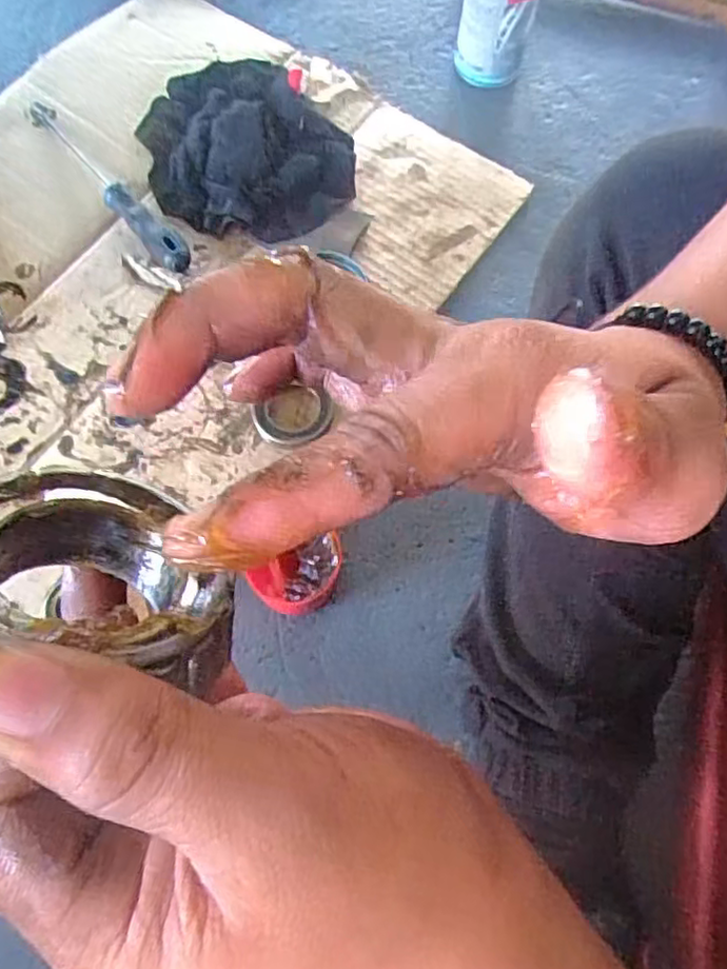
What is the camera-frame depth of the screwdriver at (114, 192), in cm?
58.7
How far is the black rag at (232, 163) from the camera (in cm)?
60.7
